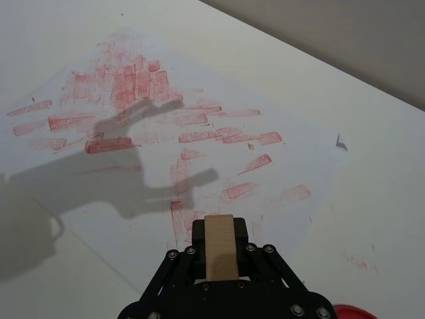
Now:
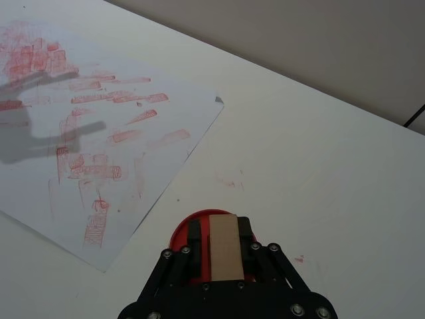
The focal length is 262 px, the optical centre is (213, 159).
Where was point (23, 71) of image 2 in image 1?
[128, 99]
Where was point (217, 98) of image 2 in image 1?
[339, 141]
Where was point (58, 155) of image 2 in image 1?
[172, 212]
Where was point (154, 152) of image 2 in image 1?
[272, 214]
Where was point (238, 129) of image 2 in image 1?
[366, 187]
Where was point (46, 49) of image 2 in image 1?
[148, 69]
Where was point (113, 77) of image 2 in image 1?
[219, 108]
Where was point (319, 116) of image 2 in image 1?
out of view
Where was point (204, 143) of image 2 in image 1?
[327, 206]
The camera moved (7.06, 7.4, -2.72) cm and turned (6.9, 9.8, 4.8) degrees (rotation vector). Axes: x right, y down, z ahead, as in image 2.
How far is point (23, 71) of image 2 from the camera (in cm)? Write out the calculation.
In image 1: (128, 99)
Lens distortion: small
With the camera's turn undone = (128, 99) rotated by (-6.9, -9.8, -4.8) degrees = (73, 138)
Disparity in y = 138 - 71 = 67 px
Pixels from centre = 138 - 159 = -21 px
Depth = (focal length × move down - pixels from centre × move ahead) / disparity = (262 × 7.4 - (-21) × (-2.72)) / 67 = (1938.8 - 57.12) / 67 = 1881.68 / 67 = 28.1 cm
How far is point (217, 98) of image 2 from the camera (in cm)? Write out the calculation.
In image 1: (339, 141)
Lens distortion: small
With the camera's turn undone = (339, 141) rotated by (-6.9, -9.8, -4.8) degrees = (287, 165)
Disparity in x = 287 - 217 = 70 px
Pixels from centre = 287 - 213 = 74 px
Depth = (focal length × move right - pixels from centre × move ahead) / disparity = (262 × 7.06 - 74 × (-2.72)) / 70 = (1849.72 - (-201.28)) / 70 = 2051 / 70 = 29.3 cm
